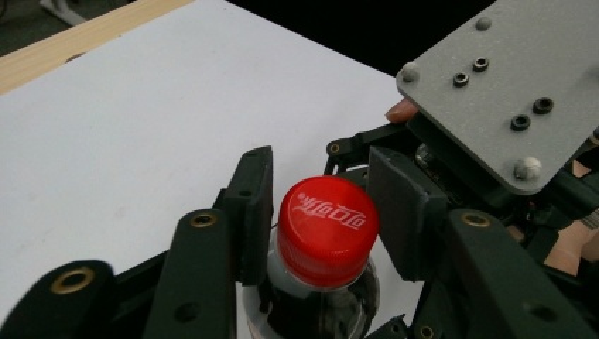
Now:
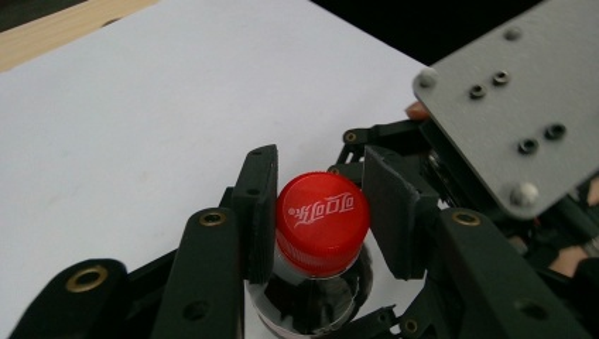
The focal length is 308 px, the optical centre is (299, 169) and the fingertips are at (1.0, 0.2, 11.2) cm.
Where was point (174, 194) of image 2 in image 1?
[154, 228]
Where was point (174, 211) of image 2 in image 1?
[155, 245]
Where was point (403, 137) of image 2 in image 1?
[387, 141]
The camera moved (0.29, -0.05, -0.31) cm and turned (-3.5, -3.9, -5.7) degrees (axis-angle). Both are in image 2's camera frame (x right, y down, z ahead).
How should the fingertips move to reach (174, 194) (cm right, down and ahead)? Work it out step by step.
Match in image 1: (154, 228)
Lens distortion: small
Without the rotation = (154, 228) rotated by (3.5, 3.9, 5.7) degrees = (176, 194)
Parallax in x = 176 - 174 = 2 px, too small to triangulate
Depth by eye ~ 29.7 cm
Right of the camera = (x - centre x) * depth / focal length = (174 - 299) * 29.7 / 308 = -12.1 cm
Down from the camera = (y - centre y) * depth / focal length = (194 - 169) * 29.7 / 308 = 2.4 cm
Offset = (right, down, depth) - fingertips = (-12.1, 2.4, 29.7) - (1.0, 0.2, 11.2) = (-13.1, 2.2, 18.5) cm
If I closed now, would that point be between the fingertips? no
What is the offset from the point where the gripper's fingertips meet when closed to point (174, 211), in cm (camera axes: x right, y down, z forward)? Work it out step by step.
Match in image 1: (155, 245)
Lens distortion: small
Without the rotation = (155, 245) rotated by (3.5, 3.9, 5.7) degrees = (176, 210)
Parallax in x = 176 - 174 = 2 px, too small to triangulate
Depth by eye ~ 28.8 cm
Right of the camera = (x - centre x) * depth / focal length = (174 - 299) * 28.8 / 308 = -11.7 cm
Down from the camera = (y - centre y) * depth / focal length = (211 - 169) * 28.8 / 308 = 3.9 cm
Offset = (right, down, depth) - fingertips = (-11.7, 3.9, 28.8) - (1.0, 0.2, 11.2) = (-12.7, 3.7, 17.6) cm
If I closed now, would that point be between the fingertips? no
